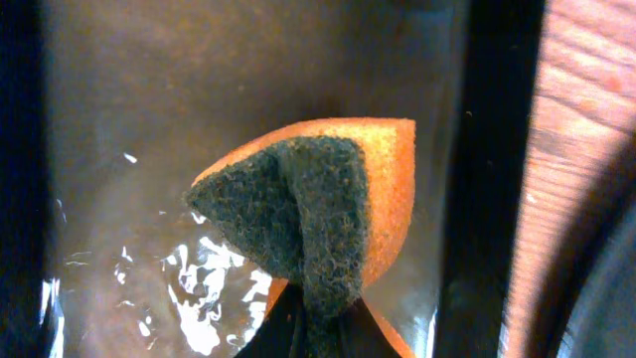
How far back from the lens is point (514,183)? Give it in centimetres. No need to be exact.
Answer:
11cm
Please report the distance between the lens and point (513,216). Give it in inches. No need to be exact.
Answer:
4in
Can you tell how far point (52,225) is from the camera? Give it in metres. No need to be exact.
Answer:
0.14m
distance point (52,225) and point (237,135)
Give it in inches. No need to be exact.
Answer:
3in
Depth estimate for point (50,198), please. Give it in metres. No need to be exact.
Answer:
0.14m
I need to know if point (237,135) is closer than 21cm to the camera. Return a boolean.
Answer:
True
